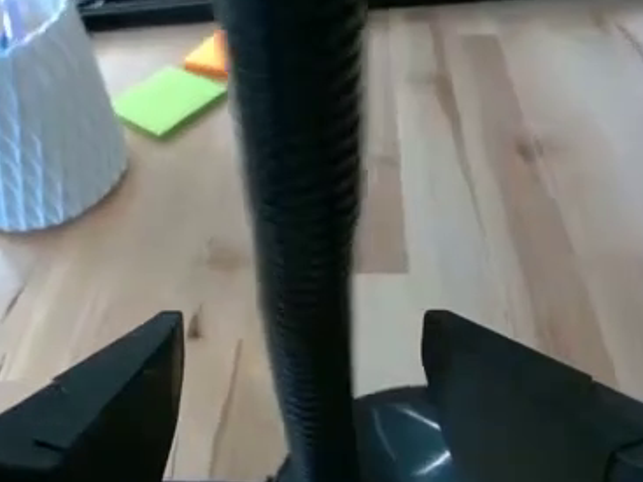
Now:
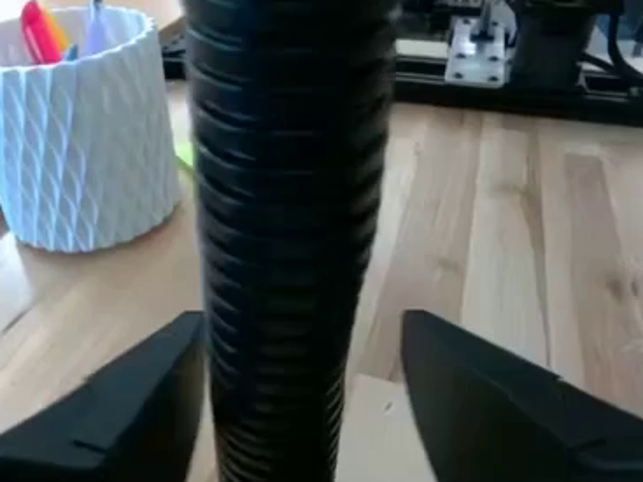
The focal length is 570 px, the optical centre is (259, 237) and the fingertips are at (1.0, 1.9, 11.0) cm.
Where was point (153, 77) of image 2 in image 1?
[80, 45]
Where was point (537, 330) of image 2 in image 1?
[466, 200]
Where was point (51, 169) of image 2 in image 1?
[9, 158]
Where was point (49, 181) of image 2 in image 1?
[10, 169]
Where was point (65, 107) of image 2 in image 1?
[9, 97]
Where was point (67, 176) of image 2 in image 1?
[25, 161]
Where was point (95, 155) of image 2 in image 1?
[47, 135]
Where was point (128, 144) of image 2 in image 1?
[74, 116]
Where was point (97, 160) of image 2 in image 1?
[49, 139]
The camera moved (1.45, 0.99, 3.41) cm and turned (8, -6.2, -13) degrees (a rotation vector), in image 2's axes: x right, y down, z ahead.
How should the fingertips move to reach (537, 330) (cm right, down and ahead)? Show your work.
In image 1: (466, 200)
Lens distortion: small
Corrected for the turn = (466, 200) rotated by (-8, 6.2, 13) degrees = (534, 337)
Shift in y = 337 - 330 = 7 px, too small to triangulate
Depth by eye ≈ 29.1 cm
Right of the camera = (x - centre x) · depth / focal length = (537 - 259) · 29.1 / 570 = 14.2 cm
Down from the camera = (y - centre y) · depth / focal length = (330 - 237) · 29.1 / 570 = 4.7 cm
From the fingertips = (right, down, depth) - fingertips = (14.2, 4.7, 29.1) - (1.0, 1.9, 11.0) = (13.2, 2.8, 18.1) cm
Would closing now pinch that exact spot? no
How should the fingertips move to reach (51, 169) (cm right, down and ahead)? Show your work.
In image 1: (9, 158)
Lens distortion: small
Corrected for the turn = (9, 158) rotated by (-8, 6.2, 13) degrees = (96, 195)
Shift in x = 96 - 51 = 45 px
Pixels from centre = 96 - 259 = -163 px
Depth = (focal length · move right - pixels from centre · move ahead) / shift = (570 · 1.45 - (-163) · 3.41) / 45 = (826.5 - (-555.83)) / 45 = 1382.33 / 45 = 30.7 cm
Right of the camera = (x - centre x) · depth / focal length = (51 - 259) · 30.7 / 570 = -11.2 cm
Down from the camera = (y - centre y) · depth / focal length = (169 - 237) · 30.7 / 570 = -3.7 cm
From the fingertips = (right, down, depth) - fingertips = (-11.2, -3.7, 30.7) - (1.0, 1.9, 11.0) = (-12.2, -5.6, 19.7) cm
Would closing now pinch that exact spot? no
